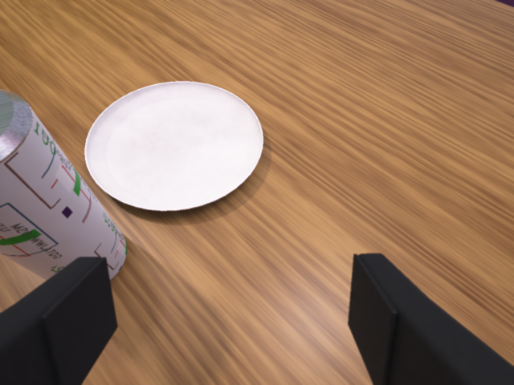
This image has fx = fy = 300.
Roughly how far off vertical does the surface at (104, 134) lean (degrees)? 59
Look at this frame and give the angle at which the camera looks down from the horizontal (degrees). 56
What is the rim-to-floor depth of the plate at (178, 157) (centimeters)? 1.1
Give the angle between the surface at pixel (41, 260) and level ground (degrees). 90
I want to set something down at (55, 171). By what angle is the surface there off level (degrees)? 90
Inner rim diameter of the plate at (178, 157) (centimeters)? 15.5
